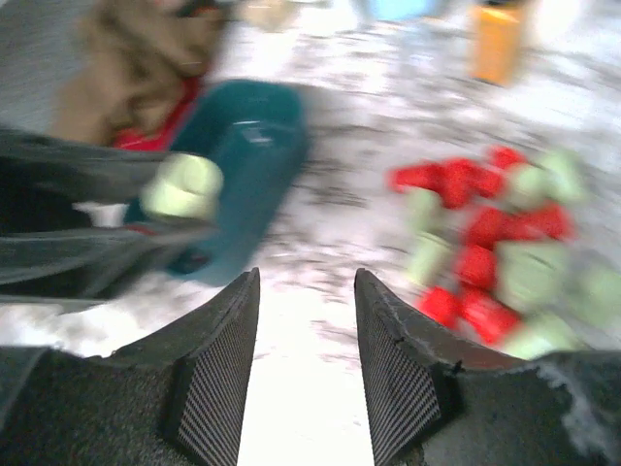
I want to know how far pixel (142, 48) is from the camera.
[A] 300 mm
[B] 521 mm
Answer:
[B] 521 mm
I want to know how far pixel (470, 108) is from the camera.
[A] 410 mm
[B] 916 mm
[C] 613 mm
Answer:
[A] 410 mm
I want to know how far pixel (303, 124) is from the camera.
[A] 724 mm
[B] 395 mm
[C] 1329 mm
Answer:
[B] 395 mm
